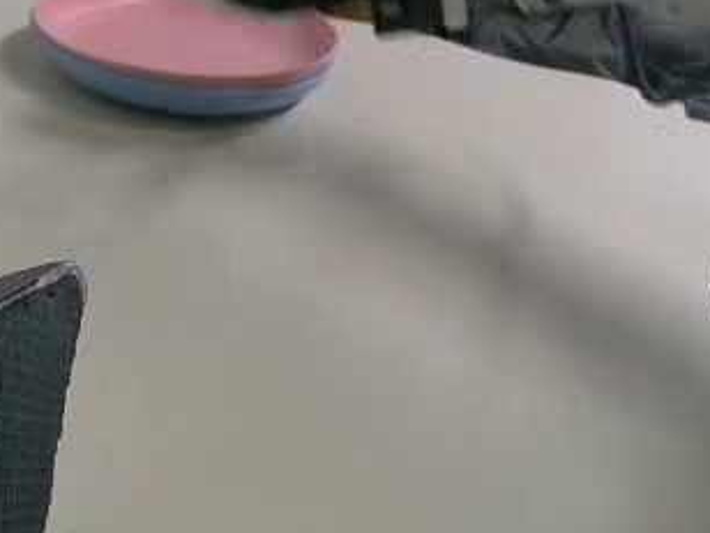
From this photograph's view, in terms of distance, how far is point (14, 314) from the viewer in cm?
8.3

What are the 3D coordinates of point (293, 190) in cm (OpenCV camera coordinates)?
(-3.1, -3.9, 45.9)

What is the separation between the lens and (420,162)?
517 mm

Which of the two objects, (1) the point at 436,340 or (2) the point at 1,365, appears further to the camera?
(1) the point at 436,340

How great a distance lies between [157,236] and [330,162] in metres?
0.127

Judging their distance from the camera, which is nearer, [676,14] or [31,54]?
[676,14]

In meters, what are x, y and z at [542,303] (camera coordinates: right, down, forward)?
(0.084, 0.016, 0.414)

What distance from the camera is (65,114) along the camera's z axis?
0.489 metres

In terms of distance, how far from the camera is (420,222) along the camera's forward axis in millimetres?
456

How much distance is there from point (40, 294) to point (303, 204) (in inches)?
14.30

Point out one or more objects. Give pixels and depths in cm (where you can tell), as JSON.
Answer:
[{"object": "pink plate", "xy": [183, 33]}, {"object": "light blue plate", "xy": [167, 93], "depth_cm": 49.6}]

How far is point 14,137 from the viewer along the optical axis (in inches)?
17.97

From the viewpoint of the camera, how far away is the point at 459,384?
353 millimetres

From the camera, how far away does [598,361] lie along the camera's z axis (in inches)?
15.03

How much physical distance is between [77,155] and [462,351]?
21.9 cm

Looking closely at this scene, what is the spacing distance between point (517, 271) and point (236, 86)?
0.190 metres

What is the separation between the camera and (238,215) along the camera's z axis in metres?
0.430
